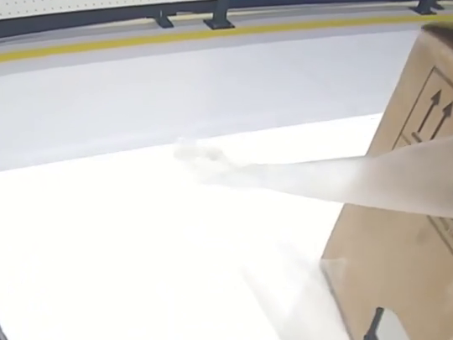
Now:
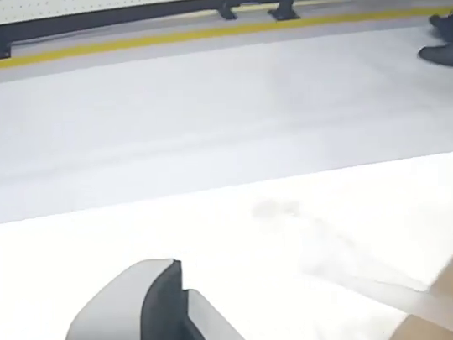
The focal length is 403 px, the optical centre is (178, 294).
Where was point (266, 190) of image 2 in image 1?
[192, 142]
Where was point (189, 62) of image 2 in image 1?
[128, 67]
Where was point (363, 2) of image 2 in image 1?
[292, 13]
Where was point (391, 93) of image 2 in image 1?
[321, 95]
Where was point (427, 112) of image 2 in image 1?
[355, 111]
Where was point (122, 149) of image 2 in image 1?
[64, 149]
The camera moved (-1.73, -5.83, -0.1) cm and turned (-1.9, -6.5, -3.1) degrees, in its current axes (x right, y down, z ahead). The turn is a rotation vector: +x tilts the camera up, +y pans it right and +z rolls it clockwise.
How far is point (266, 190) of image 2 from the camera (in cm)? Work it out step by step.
Match in image 1: (192, 142)
Lens distortion: small
Without the rotation = (192, 142) rotated by (1.9, 6.5, 3.1) degrees = (247, 127)
Shift in y = 127 - 190 = -63 px
Pixels from centre = 127 - 294 = -167 px
Depth = (focal length × move down - pixels from centre × move ahead) / shift = (403 × (-5.83) - (-167) × (-0.1)) / (-63) = (-2349.49 - 16.7) / (-63) = -2366.19 / (-63) = 37.6 cm
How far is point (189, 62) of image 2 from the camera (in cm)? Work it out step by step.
Match in image 1: (128, 67)
Lens distortion: small
Without the rotation = (128, 67) rotated by (1.9, 6.5, 3.1) degrees = (186, 49)
Shift in y = 49 - 62 = -13 px
Pixels from centre = 49 - 294 = -245 px
Depth = (focal length × move down - pixels from centre × move ahead) / shift = (403 × (-5.83) - (-245) × (-0.1)) / (-13) = (-2349.49 - 24.5) / (-13) = -2373.99 / (-13) = 182.6 cm
